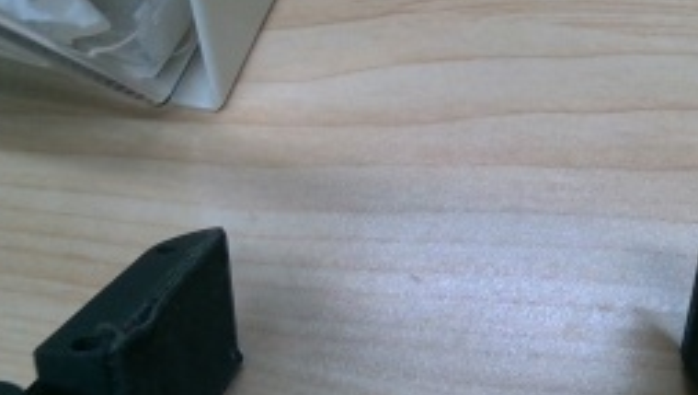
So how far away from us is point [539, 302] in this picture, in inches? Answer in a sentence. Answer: The camera sees point [539, 302] at a depth of 4.0 inches.
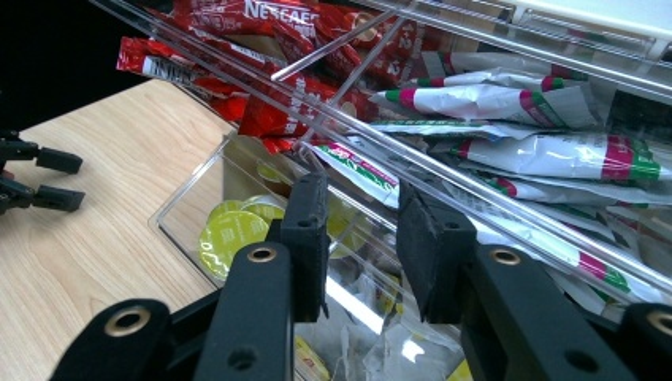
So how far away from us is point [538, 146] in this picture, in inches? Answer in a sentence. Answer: The camera sees point [538, 146] at a depth of 4.9 inches.
